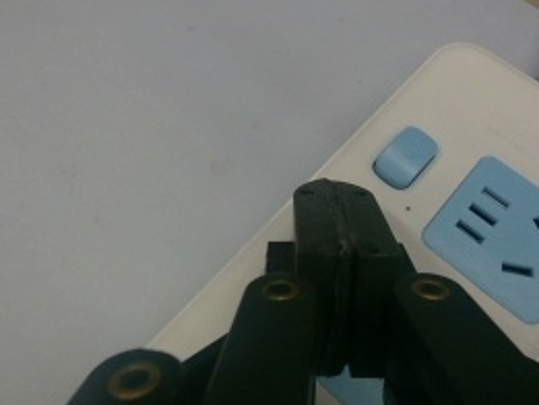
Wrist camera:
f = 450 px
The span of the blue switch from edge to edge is 1.2 cm.
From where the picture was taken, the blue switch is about 12.0 cm away.
